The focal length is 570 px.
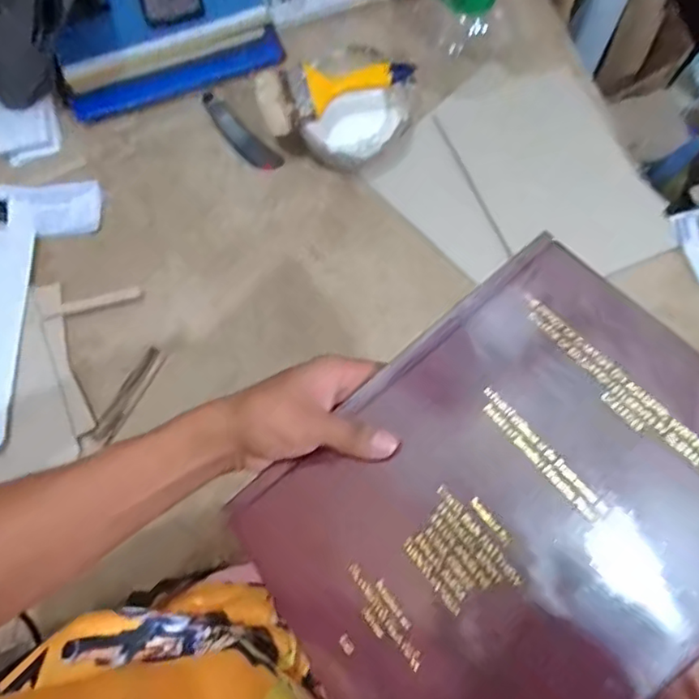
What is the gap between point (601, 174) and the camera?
74.1 cm

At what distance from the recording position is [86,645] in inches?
15.22

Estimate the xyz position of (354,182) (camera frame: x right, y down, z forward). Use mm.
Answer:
(7, -225, 764)

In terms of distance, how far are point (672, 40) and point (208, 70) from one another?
0.810 meters

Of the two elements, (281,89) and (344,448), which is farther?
(281,89)

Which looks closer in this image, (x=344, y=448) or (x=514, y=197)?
(x=344, y=448)

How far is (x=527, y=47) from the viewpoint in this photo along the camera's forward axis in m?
0.757

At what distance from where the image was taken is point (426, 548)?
1.076 feet

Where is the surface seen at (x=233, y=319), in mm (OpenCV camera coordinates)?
(-142, -36, 696)

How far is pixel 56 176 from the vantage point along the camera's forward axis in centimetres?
74.7

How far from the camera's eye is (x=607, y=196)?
2.425 feet

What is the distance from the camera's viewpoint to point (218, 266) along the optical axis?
2.348ft

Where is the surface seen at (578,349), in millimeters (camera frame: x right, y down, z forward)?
(137, 0, 340)

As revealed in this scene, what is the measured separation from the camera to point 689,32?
0.978m

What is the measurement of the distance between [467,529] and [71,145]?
2.370 ft

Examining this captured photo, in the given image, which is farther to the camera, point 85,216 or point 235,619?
point 85,216

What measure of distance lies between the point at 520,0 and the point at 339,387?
2.289ft

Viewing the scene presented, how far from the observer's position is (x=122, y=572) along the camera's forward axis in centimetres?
64.0

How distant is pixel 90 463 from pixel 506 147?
2.102ft

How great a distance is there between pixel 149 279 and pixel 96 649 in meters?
0.448

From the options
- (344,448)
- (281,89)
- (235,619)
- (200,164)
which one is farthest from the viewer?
(200,164)

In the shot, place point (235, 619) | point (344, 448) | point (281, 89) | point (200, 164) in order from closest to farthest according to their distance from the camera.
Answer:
point (344, 448) → point (235, 619) → point (281, 89) → point (200, 164)

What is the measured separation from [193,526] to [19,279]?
0.373m
